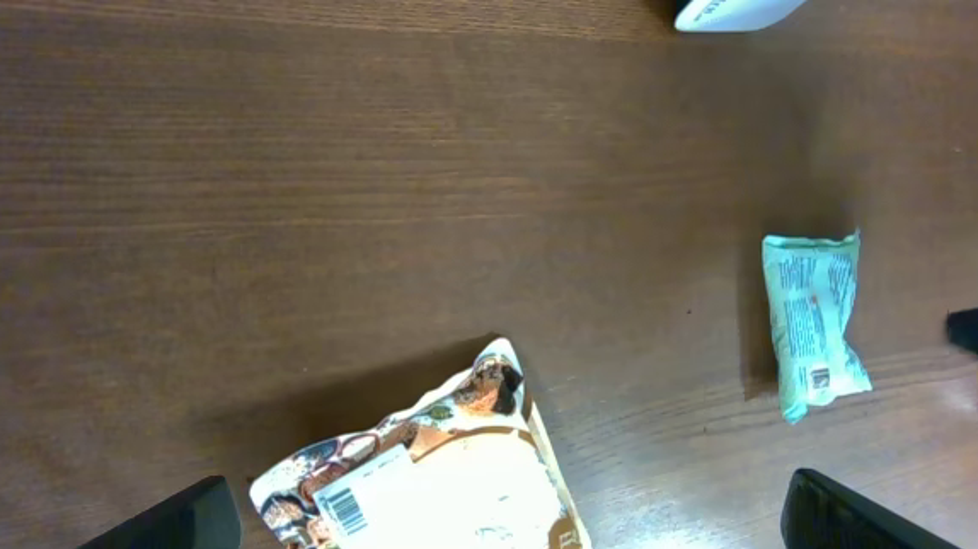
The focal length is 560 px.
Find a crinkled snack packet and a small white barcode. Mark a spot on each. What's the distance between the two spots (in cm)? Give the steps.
Crinkled snack packet: pixel (810, 265), depth ≈ 37.8 cm
Small white barcode: pixel (345, 503), depth ≈ 27.1 cm
Difference across the image ≈ 31.3 cm
Depth difference = 37.8 - 27.1 = 10.7 cm
Total distance = √(difference across the image² + depth difference²) = √(31.3² + 10.7²) = 33.1 cm
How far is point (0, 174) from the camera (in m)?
0.244
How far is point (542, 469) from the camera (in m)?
0.317
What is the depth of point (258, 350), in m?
0.283
